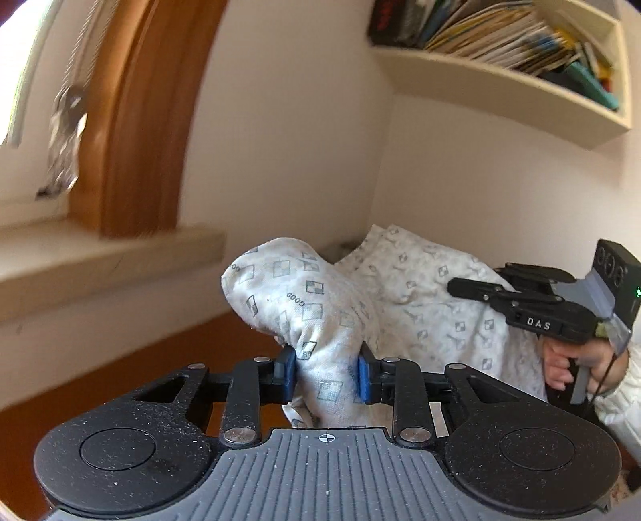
Operator: Please tell me whether pixel column 256, row 423 or the cream wall shelf seen at column 521, row 96 is farther from the camera.
Robot: Looks like the cream wall shelf seen at column 521, row 96.
Operator: depth from camera for the brown wooden tabletop seen at column 119, row 376
Robot: About 19.8 centimetres.
Operator: camera to pixel column 234, row 427 distance pls
Robot: Estimated at 6.3 centimetres.
